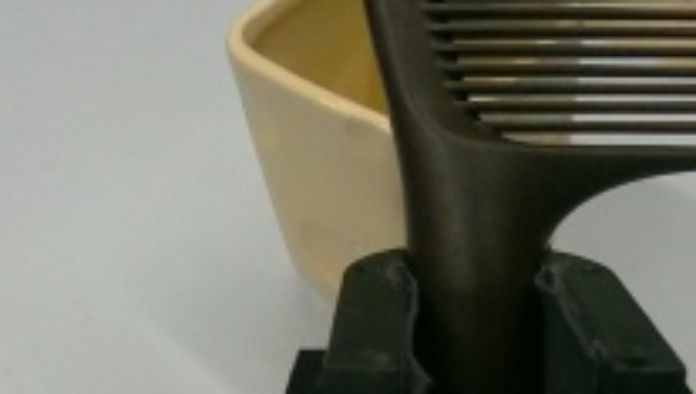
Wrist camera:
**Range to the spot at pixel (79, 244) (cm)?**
It's 31.7cm away.

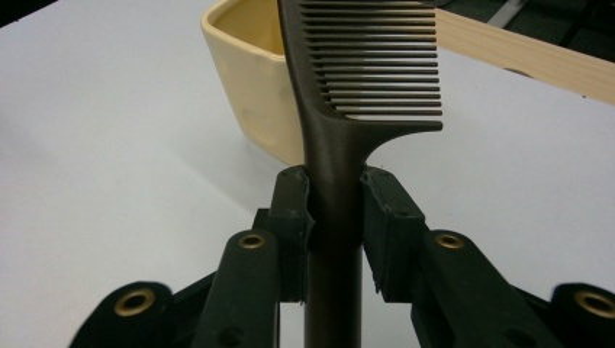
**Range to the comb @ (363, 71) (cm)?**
It's 8.3cm away.

